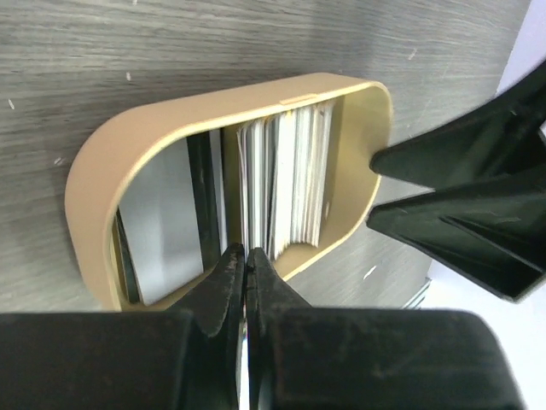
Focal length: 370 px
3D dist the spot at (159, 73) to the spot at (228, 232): 3.4 inches
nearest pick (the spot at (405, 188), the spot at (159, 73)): The spot at (159, 73)
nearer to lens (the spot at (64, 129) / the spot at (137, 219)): The spot at (64, 129)
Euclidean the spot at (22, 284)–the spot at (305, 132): 5.8 inches
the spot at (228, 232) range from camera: 7.8 inches
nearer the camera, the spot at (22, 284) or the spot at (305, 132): The spot at (22, 284)
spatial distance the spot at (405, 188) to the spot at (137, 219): 13.3 inches
